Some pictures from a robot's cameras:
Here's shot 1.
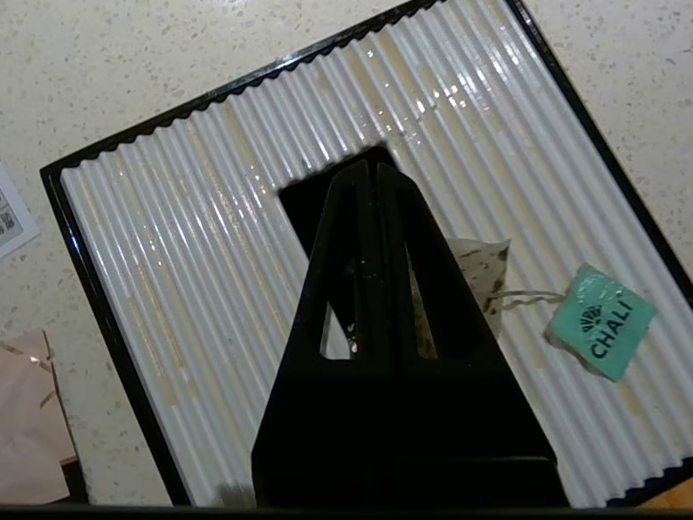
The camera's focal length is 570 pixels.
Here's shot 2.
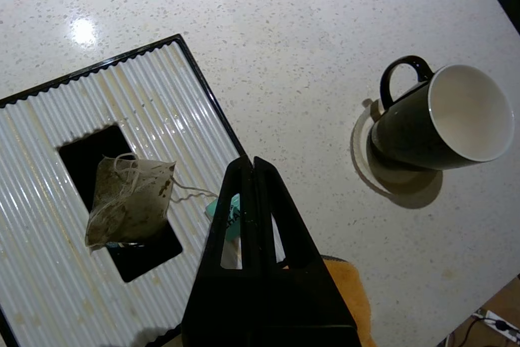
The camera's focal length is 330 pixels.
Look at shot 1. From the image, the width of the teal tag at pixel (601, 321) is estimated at 2 centimetres.
